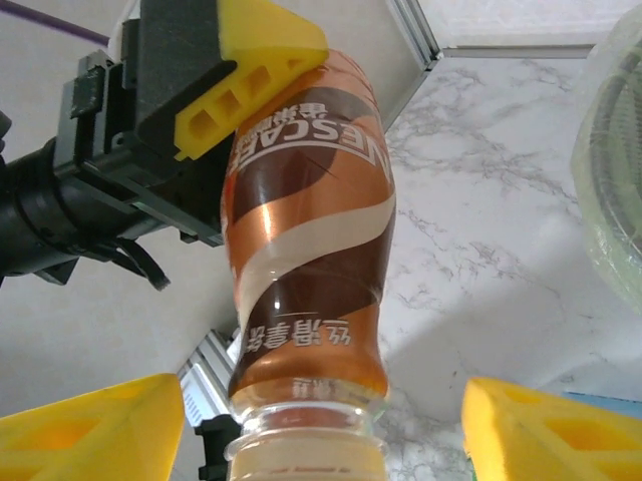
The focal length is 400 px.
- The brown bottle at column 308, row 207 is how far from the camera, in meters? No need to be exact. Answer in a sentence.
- Looking through the camera, the brown bottle at column 308, row 207 is about 0.10 m away.
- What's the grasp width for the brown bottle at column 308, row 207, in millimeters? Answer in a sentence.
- The span of the brown bottle at column 308, row 207 from edge to edge is 45 mm.
